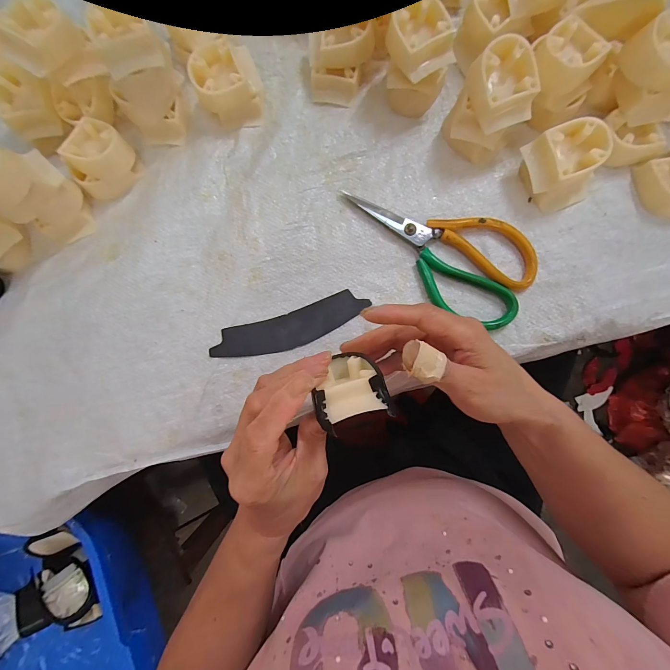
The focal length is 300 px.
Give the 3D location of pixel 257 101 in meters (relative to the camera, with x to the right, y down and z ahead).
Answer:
(-0.079, -0.236, 0.305)

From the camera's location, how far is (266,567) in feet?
0.716

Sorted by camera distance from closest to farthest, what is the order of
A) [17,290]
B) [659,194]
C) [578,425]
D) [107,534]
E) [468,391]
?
[468,391]
[578,425]
[659,194]
[17,290]
[107,534]

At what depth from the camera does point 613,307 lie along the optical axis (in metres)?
0.276

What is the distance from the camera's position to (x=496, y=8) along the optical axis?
0.908ft

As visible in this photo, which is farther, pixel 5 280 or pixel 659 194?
pixel 5 280

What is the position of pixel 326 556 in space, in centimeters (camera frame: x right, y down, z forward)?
(-0.7, 17.6, 24.1)

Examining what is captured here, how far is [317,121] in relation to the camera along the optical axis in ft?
1.018

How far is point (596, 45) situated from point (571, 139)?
0.069m

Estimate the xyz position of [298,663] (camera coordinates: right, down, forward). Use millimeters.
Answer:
(-21, 187, 172)

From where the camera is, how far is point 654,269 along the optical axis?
28.1cm

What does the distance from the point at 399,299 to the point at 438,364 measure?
118mm

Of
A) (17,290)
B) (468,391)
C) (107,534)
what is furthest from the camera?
(107,534)

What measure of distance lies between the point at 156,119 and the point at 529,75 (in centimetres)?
34.1

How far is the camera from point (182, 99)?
0.313m

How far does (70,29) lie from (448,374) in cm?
42.4

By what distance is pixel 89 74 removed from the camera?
285 mm

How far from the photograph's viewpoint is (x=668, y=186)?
0.880ft

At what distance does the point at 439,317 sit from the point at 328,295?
0.128 m

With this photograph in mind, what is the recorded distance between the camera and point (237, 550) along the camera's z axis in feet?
0.730

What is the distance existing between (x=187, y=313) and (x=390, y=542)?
27.3cm

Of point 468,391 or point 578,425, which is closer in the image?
point 468,391

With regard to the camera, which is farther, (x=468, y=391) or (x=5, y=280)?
(x=5, y=280)
